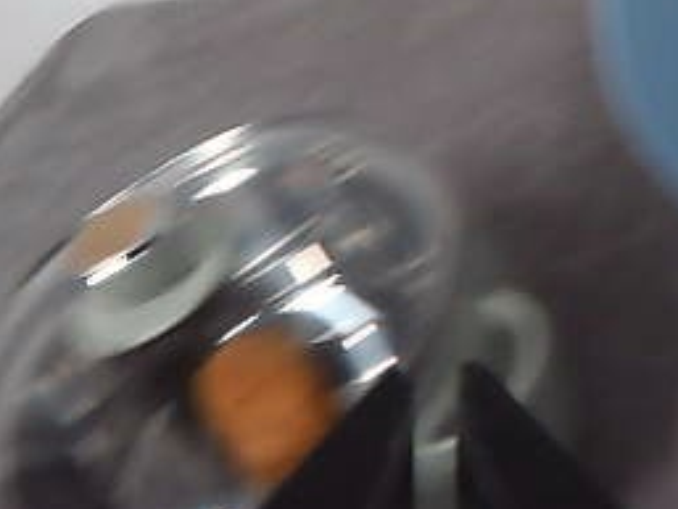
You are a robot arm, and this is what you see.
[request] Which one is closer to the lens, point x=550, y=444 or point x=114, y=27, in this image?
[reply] Point x=550, y=444
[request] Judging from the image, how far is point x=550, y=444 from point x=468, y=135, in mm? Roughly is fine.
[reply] Approx. 637 millimetres
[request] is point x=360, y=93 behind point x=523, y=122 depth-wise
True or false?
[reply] True
